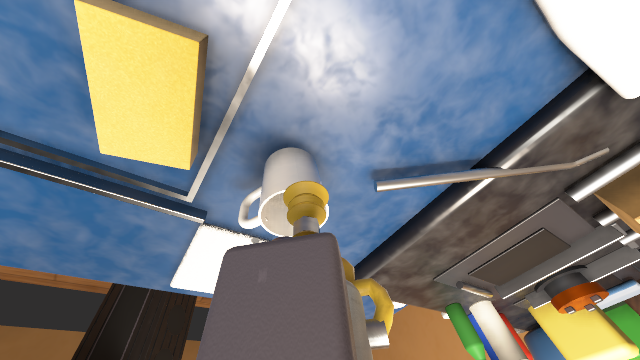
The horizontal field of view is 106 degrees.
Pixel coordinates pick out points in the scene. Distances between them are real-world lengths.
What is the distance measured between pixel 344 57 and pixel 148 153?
0.219 metres

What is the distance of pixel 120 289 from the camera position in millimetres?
1058

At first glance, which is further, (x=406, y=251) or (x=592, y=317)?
(x=592, y=317)

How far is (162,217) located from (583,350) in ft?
3.086

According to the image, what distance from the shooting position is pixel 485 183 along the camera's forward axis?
1.160 ft

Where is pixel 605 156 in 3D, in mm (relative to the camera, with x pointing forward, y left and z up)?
(348, -404, 33)

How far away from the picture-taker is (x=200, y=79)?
226 mm

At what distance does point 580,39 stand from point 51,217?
64.8cm

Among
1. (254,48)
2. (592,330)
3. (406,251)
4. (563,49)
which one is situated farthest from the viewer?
(592,330)

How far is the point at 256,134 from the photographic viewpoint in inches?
11.36

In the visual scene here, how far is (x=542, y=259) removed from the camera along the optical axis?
1.648 ft

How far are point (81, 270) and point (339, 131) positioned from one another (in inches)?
18.31

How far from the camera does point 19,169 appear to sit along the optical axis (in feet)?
0.846

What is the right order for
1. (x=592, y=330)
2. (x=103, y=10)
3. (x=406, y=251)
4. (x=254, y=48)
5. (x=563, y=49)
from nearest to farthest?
1. (x=103, y=10)
2. (x=254, y=48)
3. (x=563, y=49)
4. (x=406, y=251)
5. (x=592, y=330)

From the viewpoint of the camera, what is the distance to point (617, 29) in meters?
0.240

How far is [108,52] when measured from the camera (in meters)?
0.191

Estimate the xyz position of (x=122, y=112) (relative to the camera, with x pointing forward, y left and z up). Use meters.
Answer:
(0.220, 0.176, 0.060)

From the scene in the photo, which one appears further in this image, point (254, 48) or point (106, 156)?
point (106, 156)

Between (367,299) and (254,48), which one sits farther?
(367,299)

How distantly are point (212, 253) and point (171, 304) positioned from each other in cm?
84.6

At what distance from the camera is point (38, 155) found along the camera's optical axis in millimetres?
269

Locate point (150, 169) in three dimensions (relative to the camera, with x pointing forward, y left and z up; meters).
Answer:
(0.299, 0.205, 0.013)

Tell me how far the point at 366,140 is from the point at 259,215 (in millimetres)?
161
